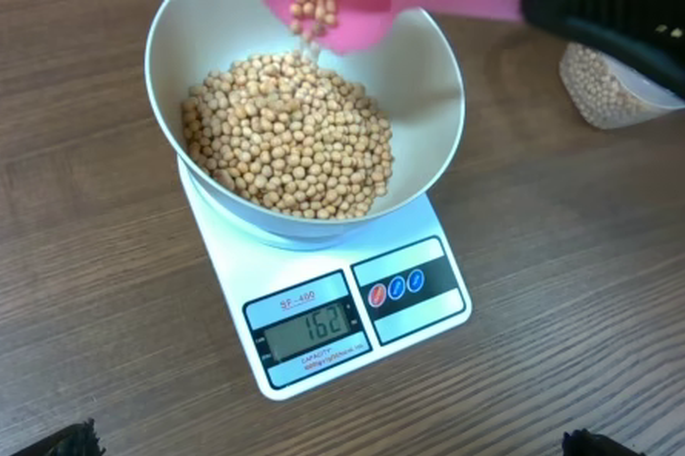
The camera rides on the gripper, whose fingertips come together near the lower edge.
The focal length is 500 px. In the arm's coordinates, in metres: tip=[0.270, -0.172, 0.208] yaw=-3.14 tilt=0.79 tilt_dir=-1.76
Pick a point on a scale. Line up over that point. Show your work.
Scale: at (340, 299)
Going straight down, the gripper lands at: (271, 442)
Error right in the image ≈ 0.038 m
Error up in the image ≈ 0.087 m
Image right, in the arm's axes = (cos(yaw), sin(yaw)) = (cos(-3.14), sin(-3.14)) = (-1.000, -0.002)
Image up, in the arm's axes = (-sin(yaw), cos(yaw)) = (0.002, -1.000)
Move = error right * image right + error up * image up = 0.038 * (-1.000, -0.002) + 0.087 * (0.002, -1.000) = (-0.038, -0.087) m
Goal = tip + move = (0.270, -0.172) + (-0.038, -0.087) = (0.232, -0.259) m
Distance to move = sqrt((-0.038)^2 + (-0.087)^2) = 0.095 m
Lined up before moving (within 0.02 m)? 0.095 >= 0.02, so no
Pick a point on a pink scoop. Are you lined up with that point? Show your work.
Pink scoop: at (362, 28)
Going straight down, the gripper lands at: (271, 442)
Error right in the image ≈ 0.023 m
Error up in the image ≈ 0.182 m
Image right, in the arm's axes = (cos(yaw), sin(yaw)) = (cos(-3.14), sin(-3.14)) = (-1.000, -0.002)
Image up, in the arm's axes = (-sin(yaw), cos(yaw)) = (0.002, -1.000)
Move = error right * image right + error up * image up = 0.023 * (-1.000, -0.002) + 0.182 * (0.002, -1.000) = (-0.023, -0.182) m
Goal = tip + move = (0.270, -0.172) + (-0.023, -0.182) = (0.247, -0.354) m
Distance to move = sqrt((-0.023)^2 + (-0.182)^2) = 0.183 m
Lined up (within 0.02 m)? 0.183 >= 0.02, so no
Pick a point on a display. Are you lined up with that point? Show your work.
Display: at (310, 330)
Going straight down, the gripper lands at: (271, 442)
Error right in the image ≈ 0.019 m
Error up in the image ≈ 0.067 m
Image right, in the arm's axes = (cos(yaw), sin(yaw)) = (cos(-3.14), sin(-3.14)) = (-1.000, -0.002)
Image up, in the arm's axes = (-sin(yaw), cos(yaw)) = (0.002, -1.000)
Move = error right * image right + error up * image up = 0.019 * (-1.000, -0.002) + 0.067 * (0.002, -1.000) = (-0.019, -0.067) m
Goal = tip + move = (0.270, -0.172) + (-0.019, -0.067) = (0.251, -0.239) m
Distance to move = sqrt((-0.019)^2 + (-0.067)^2) = 0.070 m
Lined up (within 0.02 m)? 0.070 >= 0.02, so no
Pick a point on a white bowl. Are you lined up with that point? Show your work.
White bowl: at (208, 33)
Going straight down, the gripper lands at: (271, 442)
Error right in the image ≈ -0.053 m
Error up in the image ≈ 0.223 m
Image right, in the arm's axes = (cos(yaw), sin(yaw)) = (cos(-3.14), sin(-3.14)) = (-1.000, -0.002)
Image up, in the arm's axes = (-sin(yaw), cos(yaw)) = (0.002, -1.000)
Move = error right * image right + error up * image up = -0.053 * (-1.000, -0.002) + 0.223 * (0.002, -1.000) = (0.053, -0.223) m
Goal = tip + move = (0.270, -0.172) + (0.053, -0.223) = (0.323, -0.395) m
Distance to move = sqrt(0.053^2 + (-0.223)^2) = 0.229 m
Lined up (within 0.02 m)? 0.229 >= 0.02, so no
